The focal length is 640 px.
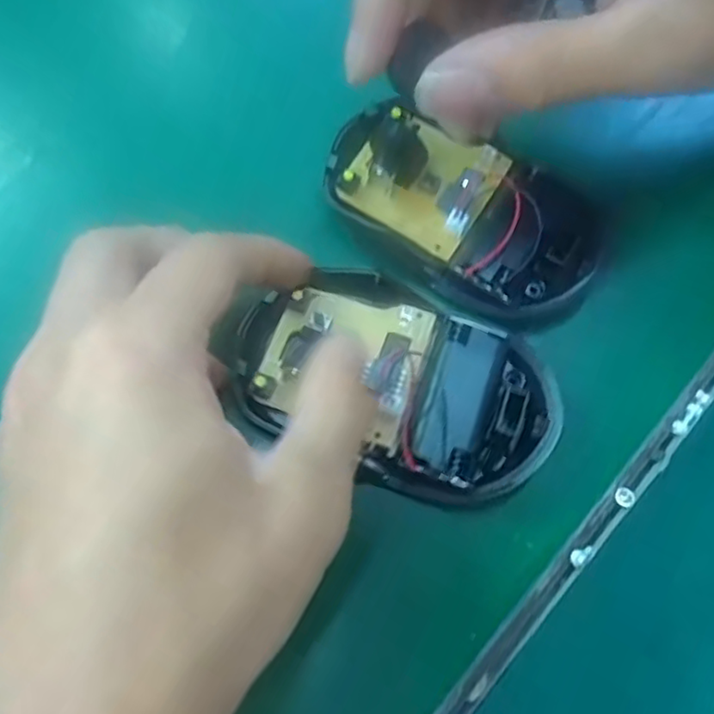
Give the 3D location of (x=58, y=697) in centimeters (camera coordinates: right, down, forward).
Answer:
(-5.0, 5.7, 10.8)

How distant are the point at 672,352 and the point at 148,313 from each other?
0.580 feet

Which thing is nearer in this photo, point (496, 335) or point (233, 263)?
point (233, 263)

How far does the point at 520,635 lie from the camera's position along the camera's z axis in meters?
0.191

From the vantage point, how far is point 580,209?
22.9 cm

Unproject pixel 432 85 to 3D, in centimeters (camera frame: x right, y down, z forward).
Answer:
(1.9, -6.8, 16.1)

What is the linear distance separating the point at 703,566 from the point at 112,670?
226 millimetres

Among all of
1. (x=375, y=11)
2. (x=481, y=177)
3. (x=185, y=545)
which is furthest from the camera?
(x=481, y=177)

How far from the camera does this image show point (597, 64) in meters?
0.155

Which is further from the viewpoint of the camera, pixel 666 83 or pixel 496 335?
pixel 496 335

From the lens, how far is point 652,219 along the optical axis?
0.238m

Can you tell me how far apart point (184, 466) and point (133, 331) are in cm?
3.0

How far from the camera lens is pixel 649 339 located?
224 millimetres

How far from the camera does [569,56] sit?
154 millimetres

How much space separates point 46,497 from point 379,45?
128mm

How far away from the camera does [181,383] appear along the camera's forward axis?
0.129 m

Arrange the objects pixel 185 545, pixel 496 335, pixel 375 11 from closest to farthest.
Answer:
pixel 185 545, pixel 375 11, pixel 496 335

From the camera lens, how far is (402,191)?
22.0 cm

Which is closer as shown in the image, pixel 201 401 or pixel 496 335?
pixel 201 401

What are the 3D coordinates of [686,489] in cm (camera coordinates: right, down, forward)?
(13.3, 5.4, 26.2)

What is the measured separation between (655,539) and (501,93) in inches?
7.43

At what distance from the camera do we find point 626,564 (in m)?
0.259
